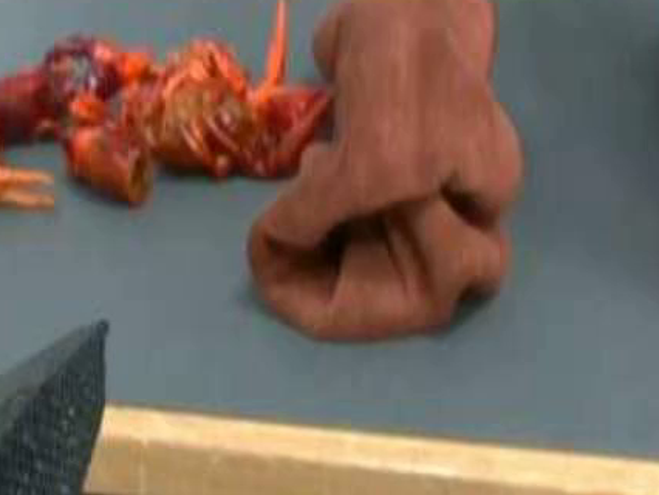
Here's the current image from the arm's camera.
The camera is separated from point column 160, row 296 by 291 mm.
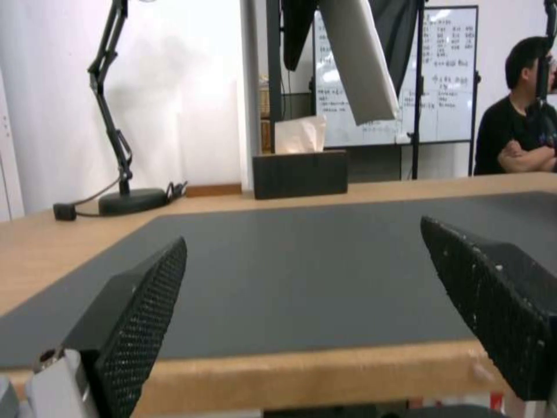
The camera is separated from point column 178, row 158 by 850 mm.
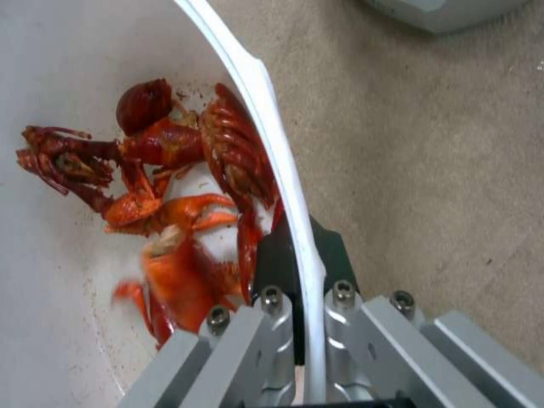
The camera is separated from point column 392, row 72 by 651 mm.
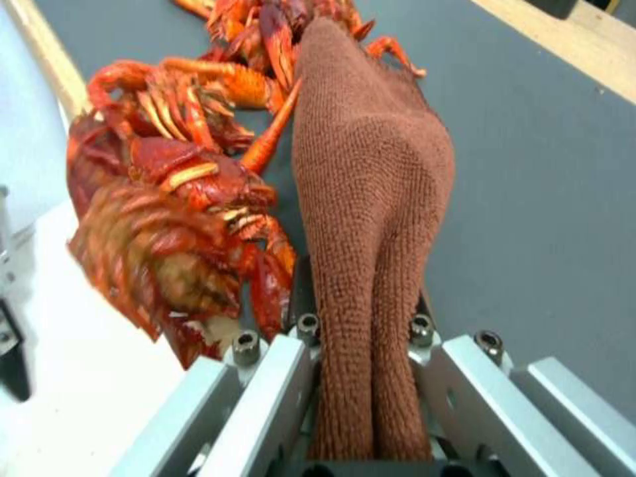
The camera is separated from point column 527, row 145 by 228 mm.
